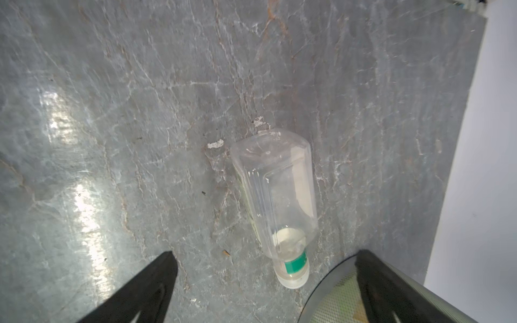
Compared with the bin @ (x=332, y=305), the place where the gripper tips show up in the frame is higher.
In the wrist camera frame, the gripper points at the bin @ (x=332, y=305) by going down.
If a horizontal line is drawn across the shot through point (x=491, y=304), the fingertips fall above it.
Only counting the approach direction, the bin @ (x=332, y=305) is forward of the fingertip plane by 8 cm.
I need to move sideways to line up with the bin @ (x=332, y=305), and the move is 10 cm to the right.
